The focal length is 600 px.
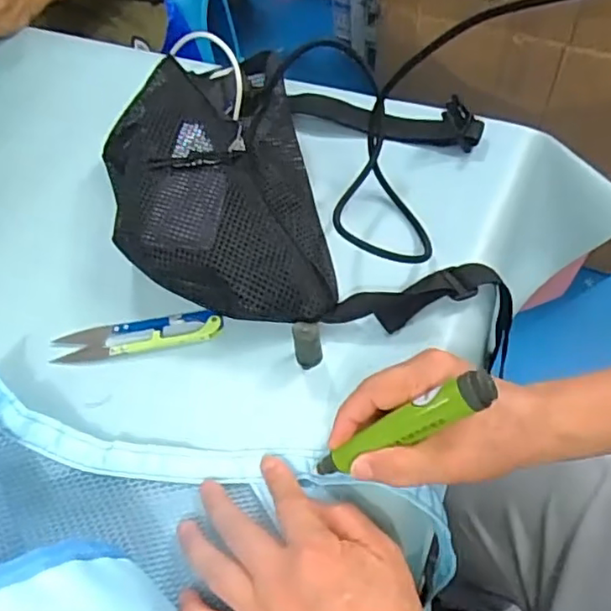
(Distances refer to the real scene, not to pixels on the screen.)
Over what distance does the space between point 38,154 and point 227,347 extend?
0.963 ft

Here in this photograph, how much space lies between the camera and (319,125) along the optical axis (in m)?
0.53

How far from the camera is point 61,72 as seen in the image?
0.61m

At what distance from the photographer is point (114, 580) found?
0.907 feet

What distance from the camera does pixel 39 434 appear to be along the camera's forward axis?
359 millimetres

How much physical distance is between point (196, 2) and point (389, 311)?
3.884 ft

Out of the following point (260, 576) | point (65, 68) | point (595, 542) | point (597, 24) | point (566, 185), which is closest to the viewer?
point (260, 576)

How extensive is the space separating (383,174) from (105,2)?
2.005ft

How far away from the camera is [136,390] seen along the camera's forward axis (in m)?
0.40

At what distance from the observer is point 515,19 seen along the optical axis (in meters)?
0.99

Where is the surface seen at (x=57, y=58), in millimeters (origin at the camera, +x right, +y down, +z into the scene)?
(-259, -258, 626)

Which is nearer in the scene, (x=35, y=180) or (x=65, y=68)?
(x=35, y=180)

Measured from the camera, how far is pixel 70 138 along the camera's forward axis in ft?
1.83

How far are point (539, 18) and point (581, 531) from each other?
0.83m

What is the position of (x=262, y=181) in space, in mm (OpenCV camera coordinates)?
(-31, -89, 434)

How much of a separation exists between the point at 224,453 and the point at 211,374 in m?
0.06

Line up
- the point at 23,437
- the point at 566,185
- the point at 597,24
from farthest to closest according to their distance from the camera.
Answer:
the point at 597,24 → the point at 566,185 → the point at 23,437

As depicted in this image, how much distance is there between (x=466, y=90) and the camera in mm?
1085

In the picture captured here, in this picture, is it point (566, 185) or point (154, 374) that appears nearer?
point (154, 374)

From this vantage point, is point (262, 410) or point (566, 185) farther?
point (566, 185)

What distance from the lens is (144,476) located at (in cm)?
35.4

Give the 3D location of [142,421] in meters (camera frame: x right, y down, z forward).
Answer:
(-0.105, 0.074, 0.384)

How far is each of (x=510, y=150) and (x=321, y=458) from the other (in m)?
0.31
